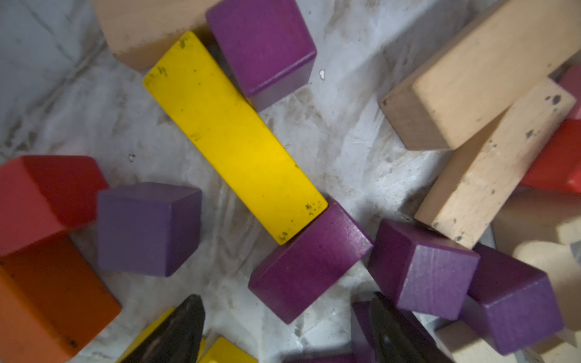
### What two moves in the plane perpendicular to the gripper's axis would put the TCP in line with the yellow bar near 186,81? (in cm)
The gripper should go 4.0 centimetres left and 8.7 centimetres up.

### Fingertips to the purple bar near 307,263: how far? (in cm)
The purple bar near 307,263 is 1.9 centimetres away.

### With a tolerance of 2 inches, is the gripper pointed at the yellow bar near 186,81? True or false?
False.

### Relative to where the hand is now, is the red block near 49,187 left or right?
Left, judging by the image.

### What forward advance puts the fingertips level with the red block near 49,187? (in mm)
Estimated 8 millimetres.

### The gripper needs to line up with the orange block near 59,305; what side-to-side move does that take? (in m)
Maybe 0.103 metres left.

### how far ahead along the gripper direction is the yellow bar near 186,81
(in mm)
27 millimetres more.

